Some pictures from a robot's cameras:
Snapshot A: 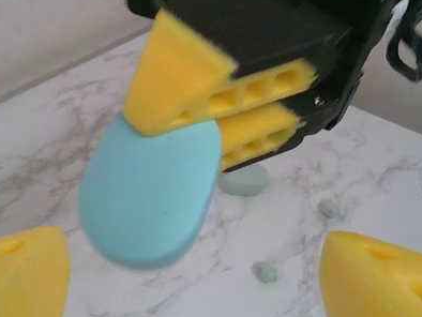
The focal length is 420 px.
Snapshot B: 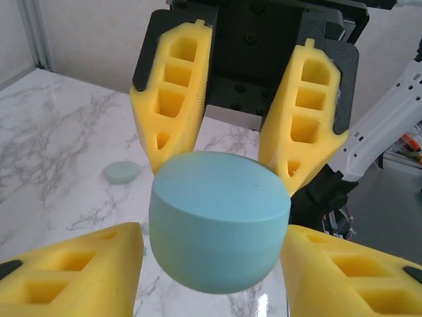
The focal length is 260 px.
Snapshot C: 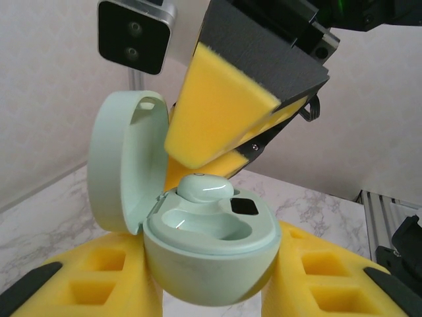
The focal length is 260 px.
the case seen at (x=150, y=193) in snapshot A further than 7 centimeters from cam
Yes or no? yes
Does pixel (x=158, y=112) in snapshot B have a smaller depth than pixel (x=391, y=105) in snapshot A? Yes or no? yes
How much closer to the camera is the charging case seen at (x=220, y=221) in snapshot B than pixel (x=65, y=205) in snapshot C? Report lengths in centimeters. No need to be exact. 49
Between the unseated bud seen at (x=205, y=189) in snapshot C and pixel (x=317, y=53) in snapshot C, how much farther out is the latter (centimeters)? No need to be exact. 4
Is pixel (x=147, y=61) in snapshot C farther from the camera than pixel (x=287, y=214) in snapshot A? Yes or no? no
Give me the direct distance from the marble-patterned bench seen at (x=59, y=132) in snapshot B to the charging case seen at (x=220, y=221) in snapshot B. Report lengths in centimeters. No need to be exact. 60
